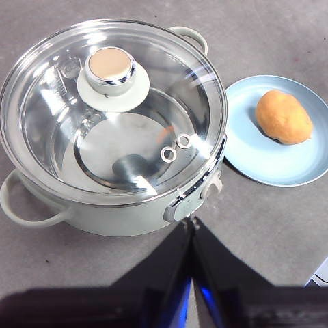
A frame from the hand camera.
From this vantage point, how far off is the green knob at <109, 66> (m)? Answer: 0.298
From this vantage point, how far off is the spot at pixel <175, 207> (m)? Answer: 0.335
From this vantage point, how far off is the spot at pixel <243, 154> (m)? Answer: 0.471
